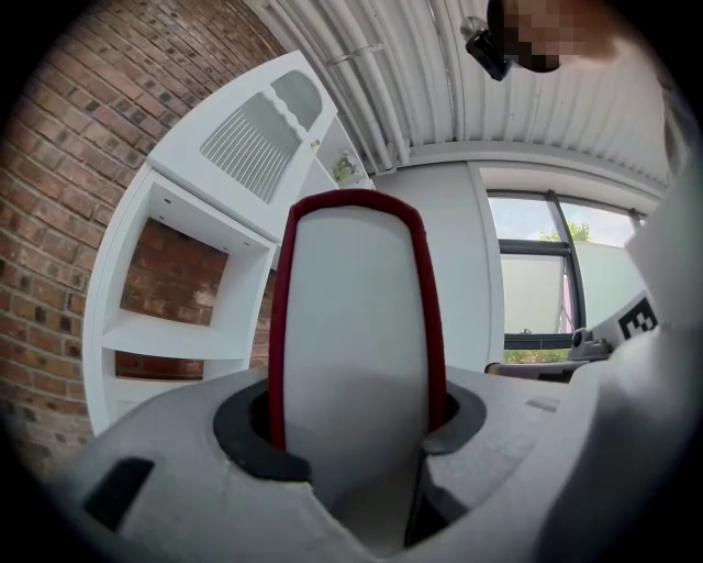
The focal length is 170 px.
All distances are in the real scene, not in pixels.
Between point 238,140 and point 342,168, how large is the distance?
1.780 feet

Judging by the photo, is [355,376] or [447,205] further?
[447,205]

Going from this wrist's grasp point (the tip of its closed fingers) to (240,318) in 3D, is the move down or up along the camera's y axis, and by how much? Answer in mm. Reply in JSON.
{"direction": "down", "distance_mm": 41}

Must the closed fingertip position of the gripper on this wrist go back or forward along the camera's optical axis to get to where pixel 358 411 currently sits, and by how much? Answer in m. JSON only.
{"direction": "back", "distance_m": 0.059}

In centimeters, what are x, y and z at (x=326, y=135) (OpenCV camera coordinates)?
(-11.3, -63.5, 61.3)

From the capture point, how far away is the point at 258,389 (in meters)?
0.060

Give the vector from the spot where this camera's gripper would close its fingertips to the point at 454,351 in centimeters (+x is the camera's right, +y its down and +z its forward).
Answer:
(64.8, 42.6, 80.7)

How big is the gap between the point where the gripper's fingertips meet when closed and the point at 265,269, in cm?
31.2

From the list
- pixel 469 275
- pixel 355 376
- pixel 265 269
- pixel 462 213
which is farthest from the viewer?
pixel 462 213

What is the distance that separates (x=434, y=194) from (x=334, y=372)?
5.428ft

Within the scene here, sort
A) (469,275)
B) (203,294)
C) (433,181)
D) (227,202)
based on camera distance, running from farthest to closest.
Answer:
(433,181) > (469,275) > (203,294) > (227,202)

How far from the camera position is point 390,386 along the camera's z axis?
53 millimetres

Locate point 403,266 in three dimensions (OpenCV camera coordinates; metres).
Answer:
(0.021, -0.004, 0.066)

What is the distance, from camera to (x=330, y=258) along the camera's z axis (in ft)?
0.220

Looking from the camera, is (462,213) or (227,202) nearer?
(227,202)

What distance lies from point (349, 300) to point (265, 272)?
338 mm

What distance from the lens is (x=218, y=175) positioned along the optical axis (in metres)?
0.217

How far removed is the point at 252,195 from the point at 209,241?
21.2 centimetres

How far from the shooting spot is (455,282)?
1.041 metres

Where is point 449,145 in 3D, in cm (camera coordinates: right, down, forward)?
(97.9, -131.2, 126.5)

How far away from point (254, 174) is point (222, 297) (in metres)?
0.335

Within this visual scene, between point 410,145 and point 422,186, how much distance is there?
1.812 feet

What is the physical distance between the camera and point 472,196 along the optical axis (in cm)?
115.5

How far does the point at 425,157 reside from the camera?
1.360m

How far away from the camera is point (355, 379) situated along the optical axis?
54mm

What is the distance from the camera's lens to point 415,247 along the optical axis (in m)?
0.070

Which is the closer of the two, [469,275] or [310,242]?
[310,242]
